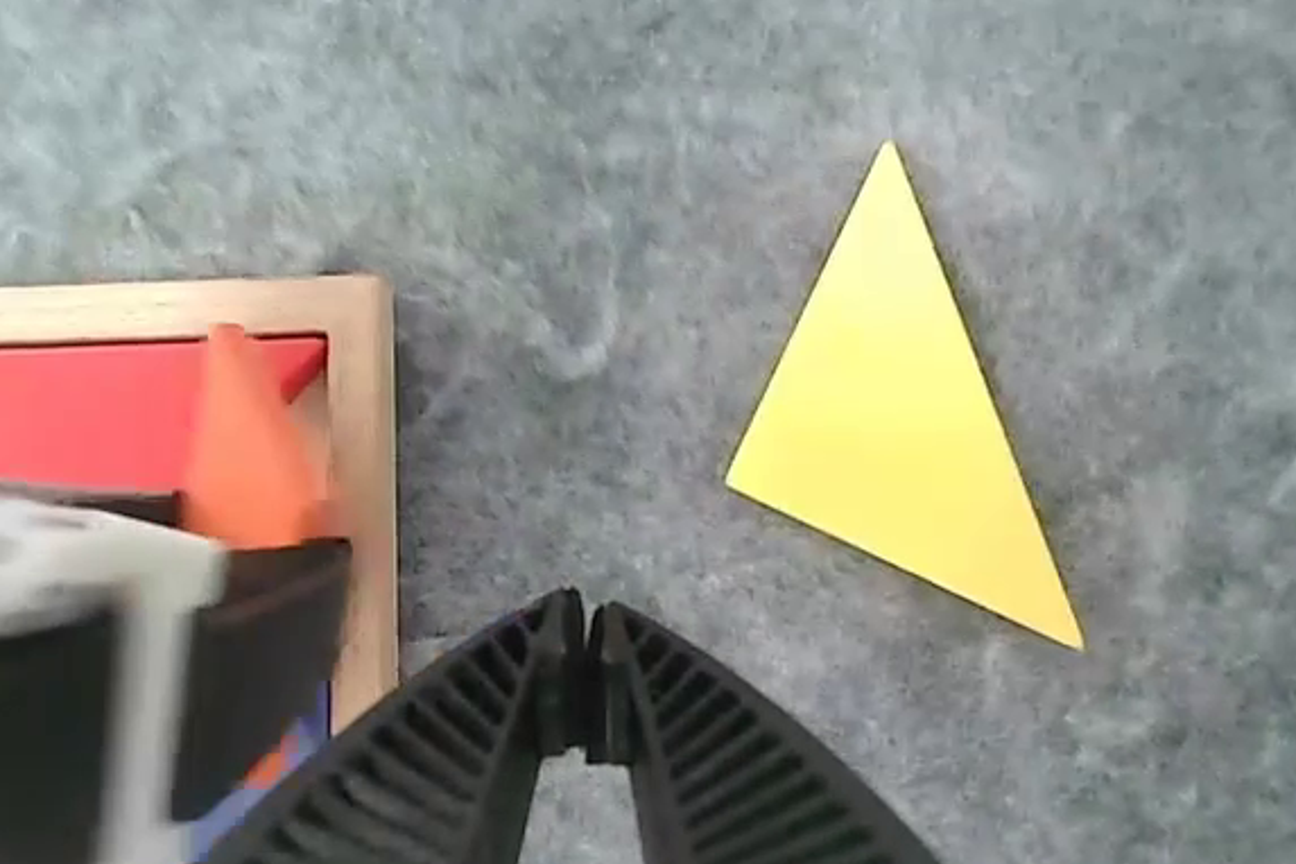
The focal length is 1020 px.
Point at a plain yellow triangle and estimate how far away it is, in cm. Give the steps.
Location: (903, 421)
Opposite edges: (736, 491), (992, 393)
Size in the image = sqrt((992 - 736)^2 + (491 - 393)^2) = 274 px
Physical size ≈ 4.9 cm
Distance = focal length * physical size / size in the image = 1020 * 4.9 / 274 = 18.2 cm
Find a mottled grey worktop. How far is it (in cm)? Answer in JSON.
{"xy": [600, 105], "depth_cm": 19.9}
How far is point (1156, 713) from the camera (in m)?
0.182
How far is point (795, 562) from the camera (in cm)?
18.9
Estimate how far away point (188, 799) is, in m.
0.126
